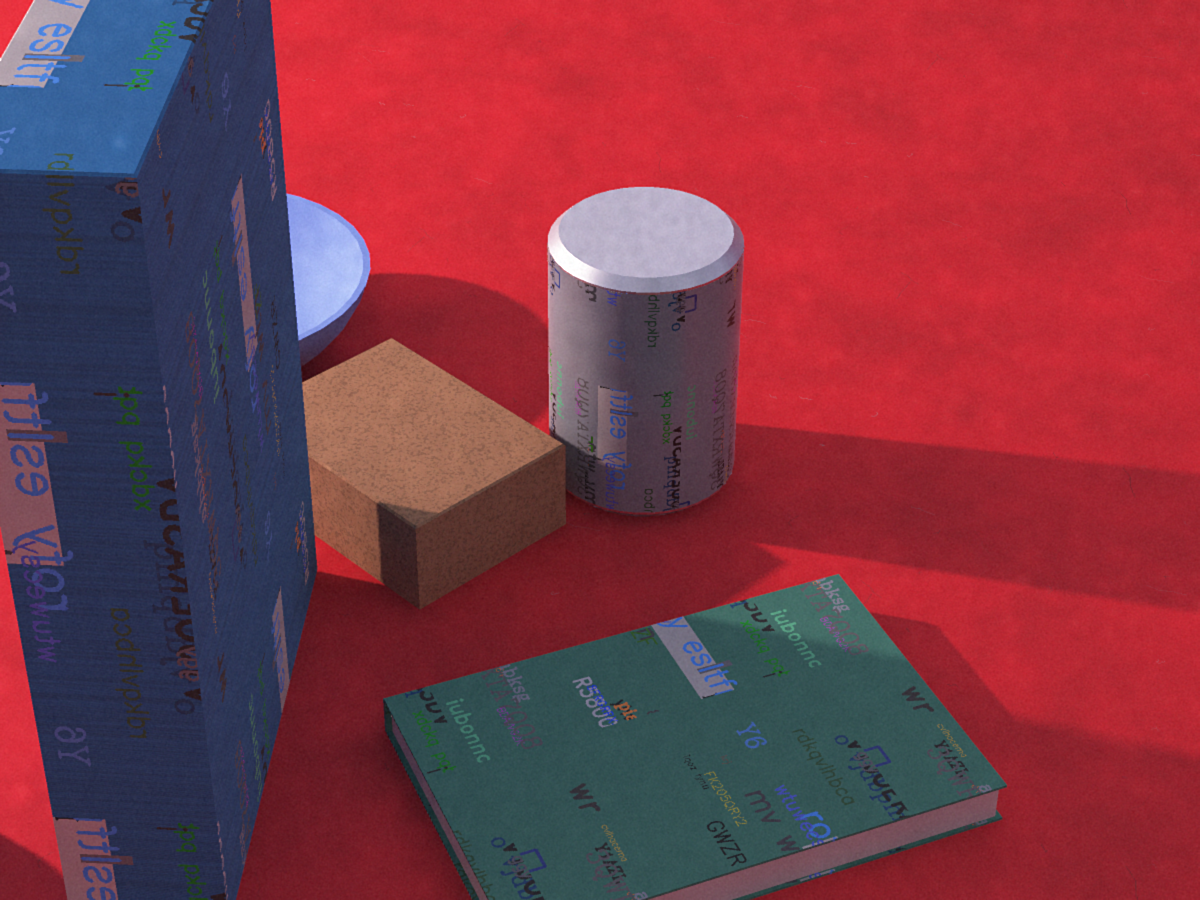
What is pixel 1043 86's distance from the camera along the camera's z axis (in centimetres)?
123.1

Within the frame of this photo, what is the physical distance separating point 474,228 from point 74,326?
49.5 centimetres

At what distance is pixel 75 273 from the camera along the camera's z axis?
621 mm

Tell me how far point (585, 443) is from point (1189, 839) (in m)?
0.271

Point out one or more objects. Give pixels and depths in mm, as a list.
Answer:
- book (693, 757): 805 mm

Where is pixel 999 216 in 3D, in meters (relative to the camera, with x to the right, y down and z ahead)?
(0.188, -0.110, 1.125)

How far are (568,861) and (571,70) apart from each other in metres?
0.579

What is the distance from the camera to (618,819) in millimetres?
781

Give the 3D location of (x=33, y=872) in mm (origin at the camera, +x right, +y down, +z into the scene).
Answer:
(-185, 138, 783)

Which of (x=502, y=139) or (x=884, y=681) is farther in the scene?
(x=502, y=139)

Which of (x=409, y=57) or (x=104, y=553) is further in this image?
(x=409, y=57)

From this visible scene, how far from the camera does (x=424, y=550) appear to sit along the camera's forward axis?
0.877 m

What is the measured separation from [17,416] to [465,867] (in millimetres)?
227

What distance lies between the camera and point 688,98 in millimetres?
1219

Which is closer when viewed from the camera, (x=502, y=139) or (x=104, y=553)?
(x=104, y=553)

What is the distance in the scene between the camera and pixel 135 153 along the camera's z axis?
61.1 centimetres

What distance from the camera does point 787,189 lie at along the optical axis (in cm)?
114.5

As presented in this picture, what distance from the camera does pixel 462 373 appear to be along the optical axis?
1017mm
